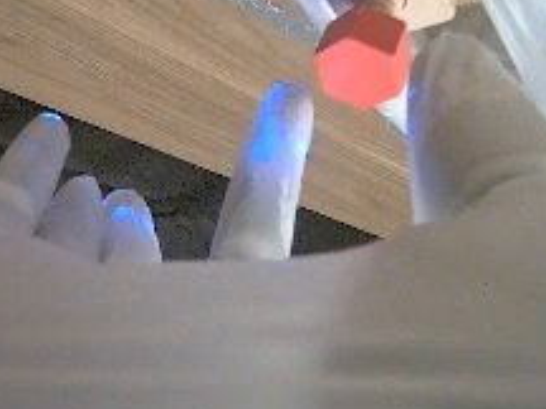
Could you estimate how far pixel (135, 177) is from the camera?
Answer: about 60.6 cm
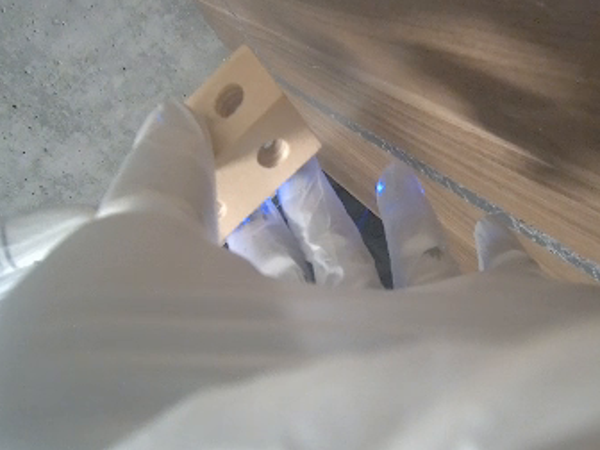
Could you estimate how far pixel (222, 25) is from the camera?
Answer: about 64.2 cm
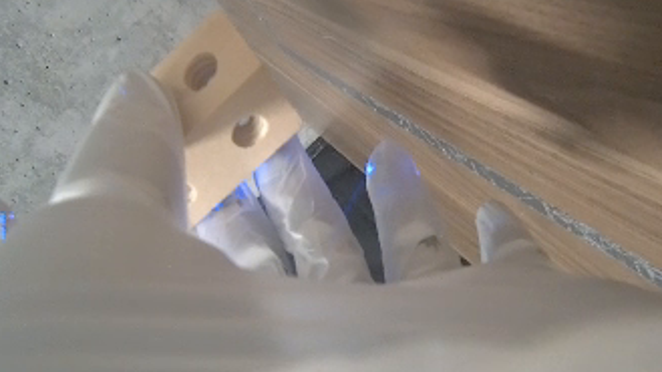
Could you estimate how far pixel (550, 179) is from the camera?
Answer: about 24.6 cm
